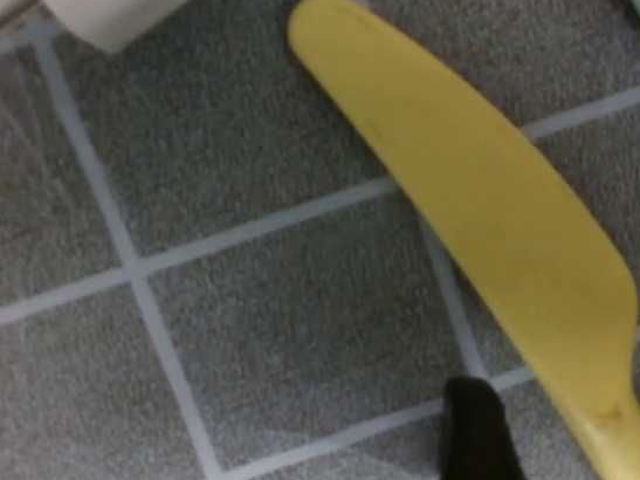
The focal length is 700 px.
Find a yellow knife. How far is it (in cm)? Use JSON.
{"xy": [477, 211], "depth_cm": 11.7}
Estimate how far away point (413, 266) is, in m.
0.125
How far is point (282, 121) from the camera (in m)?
0.120
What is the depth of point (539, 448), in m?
0.132
